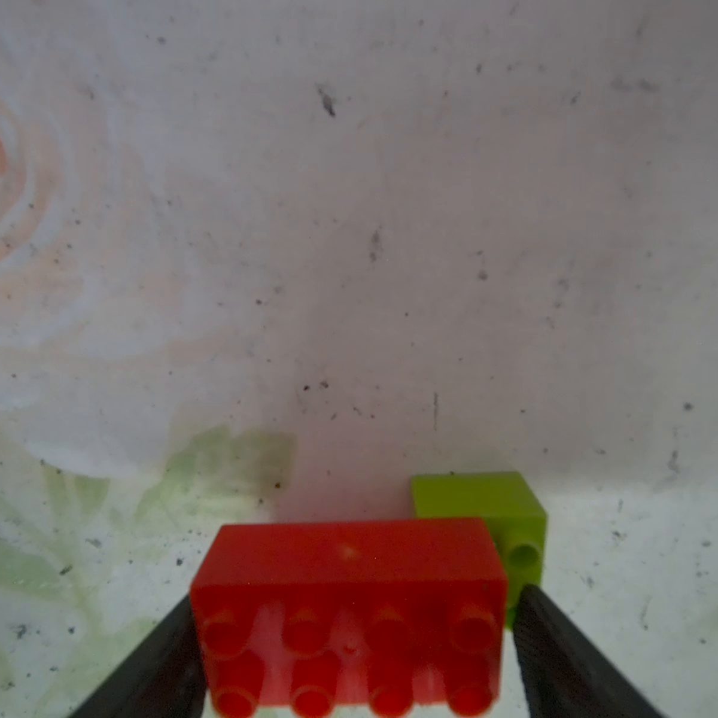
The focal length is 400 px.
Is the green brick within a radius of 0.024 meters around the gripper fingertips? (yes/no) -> no
